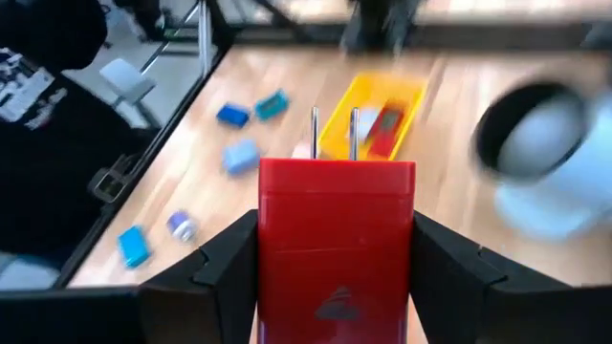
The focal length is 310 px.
Looking at the red block at (335, 249) and pixel (510, 207), the camera sits closer to the red block at (335, 249).
As the crow flies, pixel (560, 167) to the red block at (335, 249) is 254 millimeters.
In the depth comparison of pixel (560, 167) and pixel (330, 114), the closer one is pixel (560, 167).
